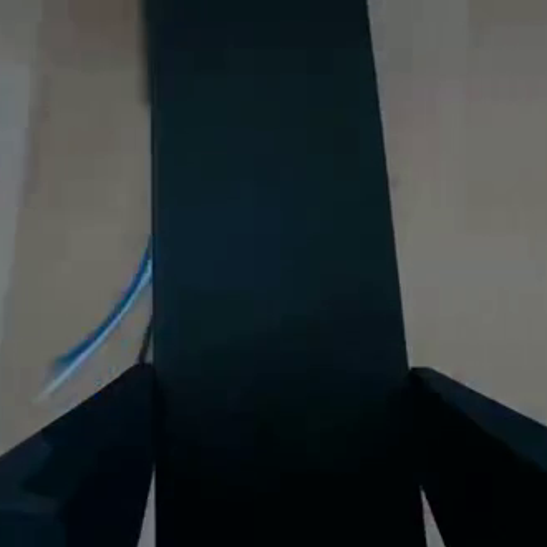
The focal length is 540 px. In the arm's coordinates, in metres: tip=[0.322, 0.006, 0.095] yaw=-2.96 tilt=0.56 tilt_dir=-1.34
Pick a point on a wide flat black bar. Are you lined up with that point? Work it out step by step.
Wide flat black bar: pixel (267, 244)
Spot straight below the gripper: (278, 386)
Offset right in the image ≈ -0.002 m
Offset up in the image ≈ 0.027 m
Image right, in the arm's axes = (cos(yaw), sin(yaw)) = (cos(-2.96), sin(-2.96)) = (-0.984, -0.181)
Image up, in the arm's axes = (-sin(yaw), cos(yaw)) = (0.181, -0.984)
Move = offset right × image right + offset up × image up = -0.002 × (-0.984, -0.181) + 0.027 × (0.181, -0.984) = (0.007, -0.026) m
New position = tip + move = (0.322, 0.006) + (0.007, -0.026) = (0.329, -0.020) m
Length of the move = √(0.007² + (-0.026)²) = 0.027 m
Lined up (within 0.02 m)? 0.027 ≥ 0.02, so no
